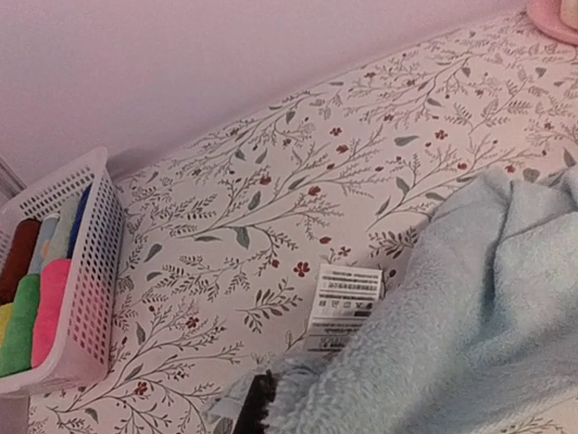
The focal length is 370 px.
<question>Range to the point at (x=524, y=86) (m)?</question>
<answer>0.424 m.</answer>
<question>Report the depth value at the point at (x=289, y=125). (Unit: m)</question>
<answer>0.536 m.</answer>
<question>Please compute the straight-line distance between the point at (x=524, y=86) and the point at (x=324, y=135). (Unit: m)</question>
<answer>0.298 m.</answer>
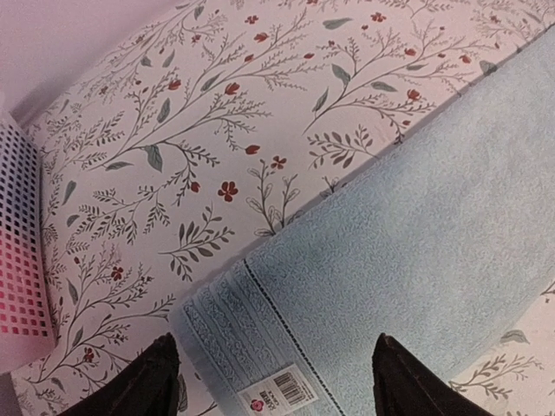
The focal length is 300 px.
<question>Range to the point at (x=440, y=74) (m)?</question>
<answer>0.218 m.</answer>
<question>Report the depth value at the point at (x=384, y=111). (Unit: m)</question>
<answer>0.220 m.</answer>
<question>Please compute the straight-line distance between the point at (x=286, y=326) and the point at (x=500, y=256). (Unit: m)</question>
<answer>0.160 m.</answer>
